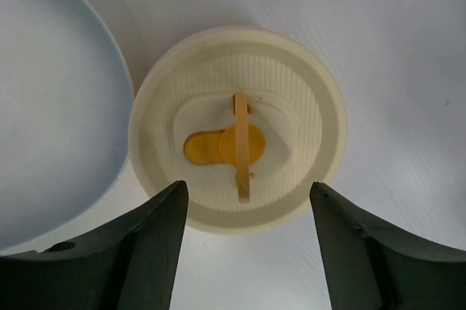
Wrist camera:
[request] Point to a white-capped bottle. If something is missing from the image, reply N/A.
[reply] N/A
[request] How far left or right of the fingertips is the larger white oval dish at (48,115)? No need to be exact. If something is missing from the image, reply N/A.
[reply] 0.13 m left
